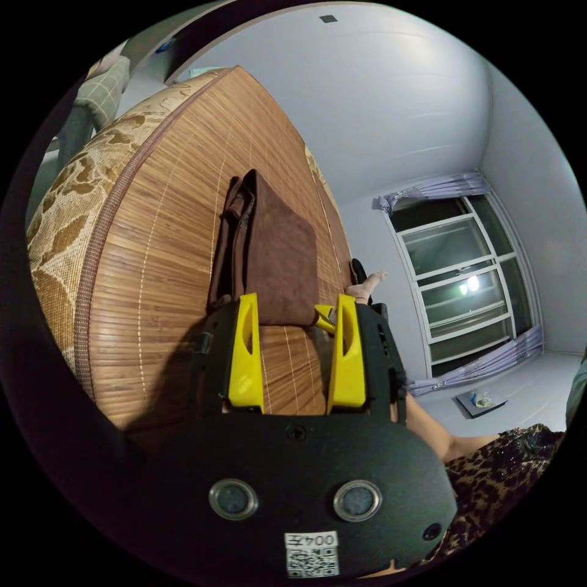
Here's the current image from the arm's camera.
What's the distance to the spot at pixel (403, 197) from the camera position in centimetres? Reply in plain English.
I'd say 224cm.
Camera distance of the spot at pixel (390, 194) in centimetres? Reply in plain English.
Estimated at 231cm.
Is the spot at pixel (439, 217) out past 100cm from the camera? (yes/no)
yes
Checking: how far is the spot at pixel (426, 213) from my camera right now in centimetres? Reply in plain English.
I'd say 220cm.
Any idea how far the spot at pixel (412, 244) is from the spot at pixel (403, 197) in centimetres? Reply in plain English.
Somewhere around 80cm.
